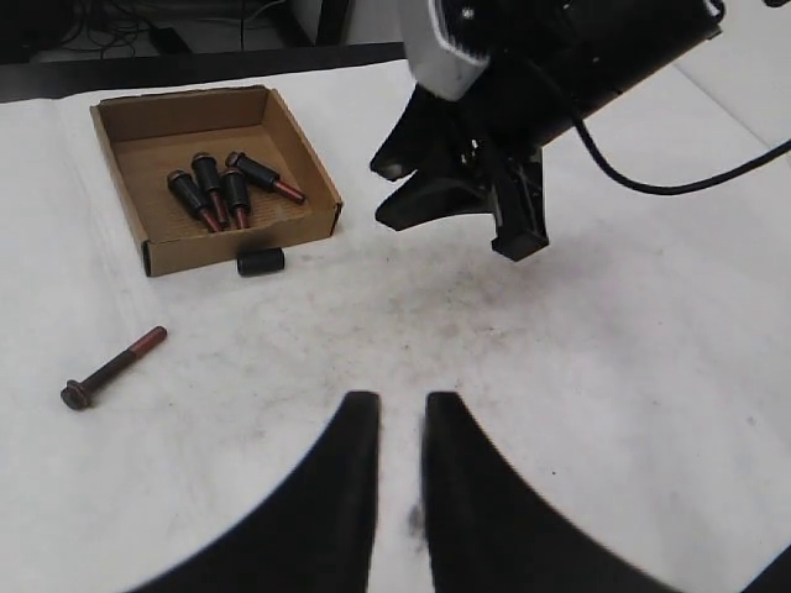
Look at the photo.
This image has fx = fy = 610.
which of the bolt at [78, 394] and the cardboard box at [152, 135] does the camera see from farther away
The cardboard box.
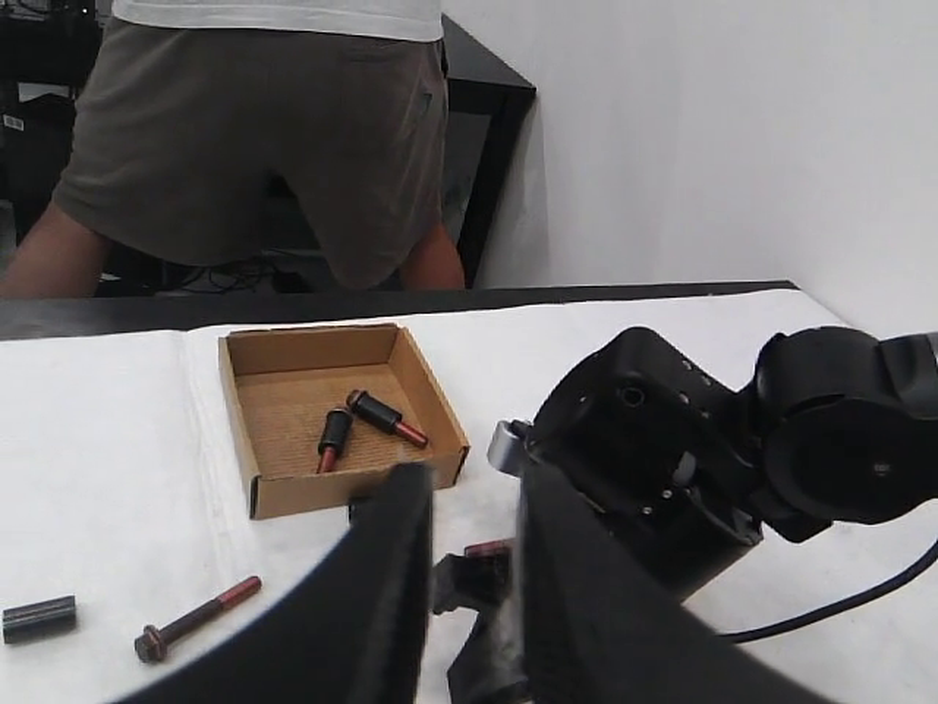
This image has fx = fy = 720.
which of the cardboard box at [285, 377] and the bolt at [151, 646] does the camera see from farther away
The cardboard box.
